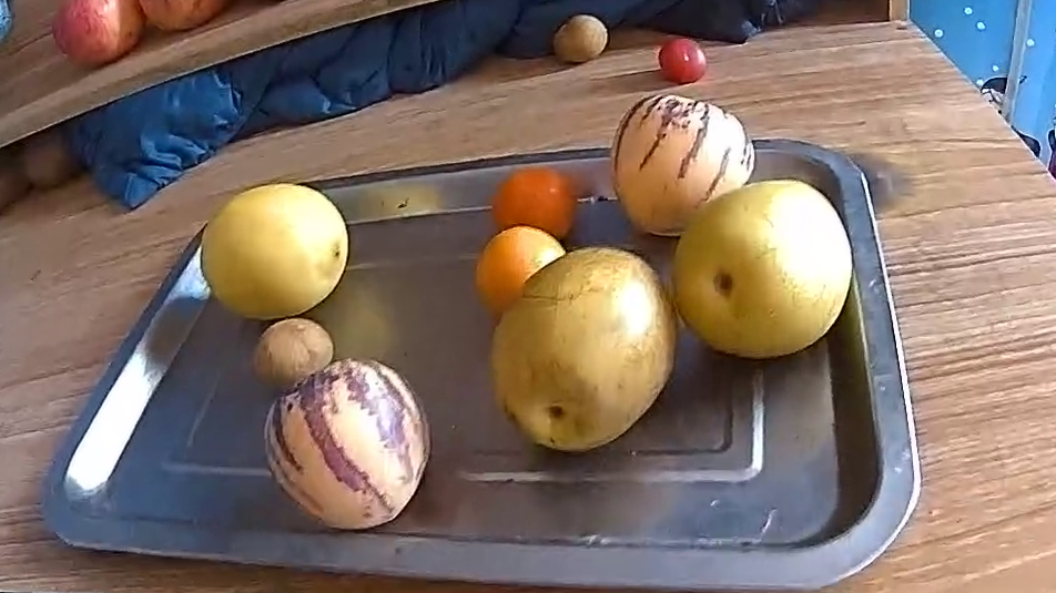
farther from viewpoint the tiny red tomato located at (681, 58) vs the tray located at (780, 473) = the tiny red tomato
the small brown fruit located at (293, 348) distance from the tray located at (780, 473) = 17cm
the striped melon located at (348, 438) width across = 5cm
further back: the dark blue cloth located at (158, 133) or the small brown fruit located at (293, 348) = the dark blue cloth
